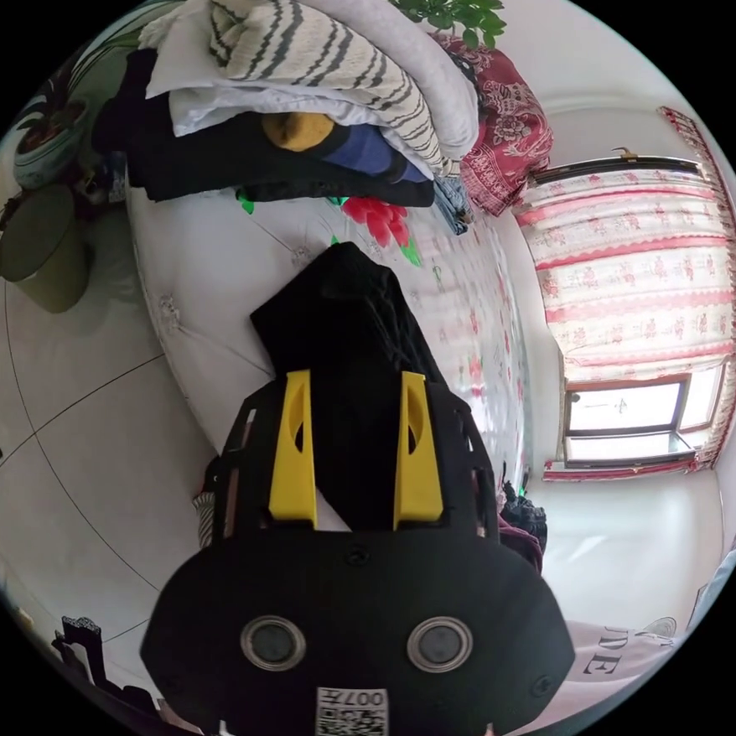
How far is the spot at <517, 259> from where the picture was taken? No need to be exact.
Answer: 159 centimetres
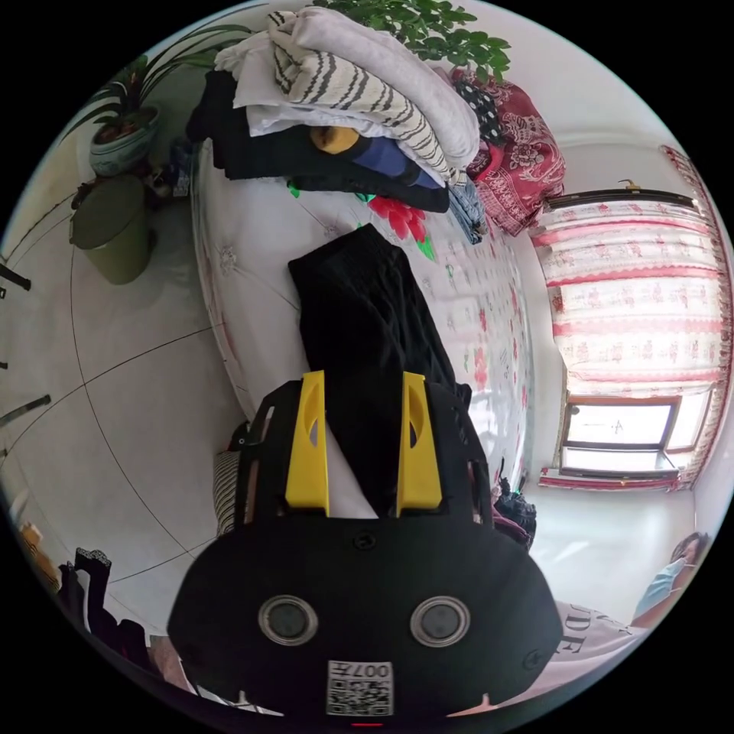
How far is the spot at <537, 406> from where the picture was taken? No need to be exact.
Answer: 185 centimetres
